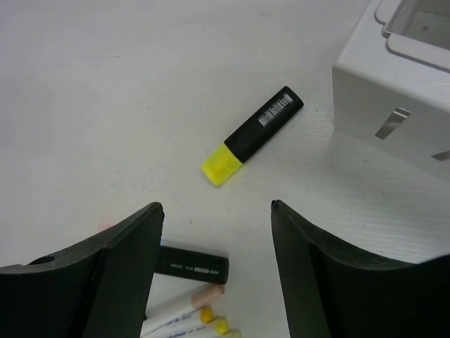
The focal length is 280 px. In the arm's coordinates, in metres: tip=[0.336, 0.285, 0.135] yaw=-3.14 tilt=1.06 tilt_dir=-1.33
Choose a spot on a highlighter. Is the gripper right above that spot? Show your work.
Highlighter: pixel (263, 124)
Spot straight below the gripper: (266, 208)
Offset right in the picture ≈ 0.004 m
Offset up in the picture ≈ 0.069 m
Picture right, in the arm's axes = (cos(yaw), sin(yaw)) = (cos(-3.14), sin(-3.14)) = (-1.000, -0.002)
Picture up, in the arm's axes = (-sin(yaw), cos(yaw)) = (0.002, -1.000)
Move = offset right × picture right + offset up × picture up = 0.004 × (-1.000, -0.002) + 0.069 × (0.002, -1.000) = (-0.004, -0.069) m
Goal = tip + move = (0.336, 0.285) + (-0.004, -0.069) = (0.332, 0.216) m
Length of the move = √((-0.004)² + (-0.069)²) = 0.069 m
Lined up (within 0.02 m)? 0.069 ≥ 0.02, so no
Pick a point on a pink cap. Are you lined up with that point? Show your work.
Pink cap: pixel (202, 298)
Spot straight below the gripper: (266, 208)
Offset right in the picture ≈ -0.064 m
Offset up in the picture ≈ -0.083 m
Picture right, in the arm's axes = (cos(yaw), sin(yaw)) = (cos(-3.14), sin(-3.14)) = (-1.000, -0.002)
Picture up, in the arm's axes = (-sin(yaw), cos(yaw)) = (0.002, -1.000)
Move = offset right × picture right + offset up × picture up = -0.064 × (-1.000, -0.002) + (-0.083) × (0.002, -1.000) = (0.064, 0.083) m
Goal = tip + move = (0.336, 0.285) + (0.064, 0.083) = (0.400, 0.368) m
Length of the move = √(0.064² + 0.083²) = 0.105 m
Lined up (within 0.02 m)? 0.105 ≥ 0.02, so no
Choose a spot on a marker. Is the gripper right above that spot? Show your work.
Marker: pixel (183, 305)
Spot straight below the gripper: (266, 208)
Offset right in the picture ≈ -0.084 m
Offset up in the picture ≈ -0.092 m
Picture right, in the arm's axes = (cos(yaw), sin(yaw)) = (cos(-3.14), sin(-3.14)) = (-1.000, -0.002)
Picture up, in the arm's axes = (-sin(yaw), cos(yaw)) = (0.002, -1.000)
Move = offset right × picture right + offset up × picture up = -0.084 × (-1.000, -0.002) + (-0.092) × (0.002, -1.000) = (0.084, 0.092) m
Goal = tip + move = (0.336, 0.285) + (0.084, 0.092) = (0.420, 0.377) m
Length of the move = √(0.084² + 0.092²) = 0.125 m
Lined up (within 0.02 m)? 0.125 ≥ 0.02, so no
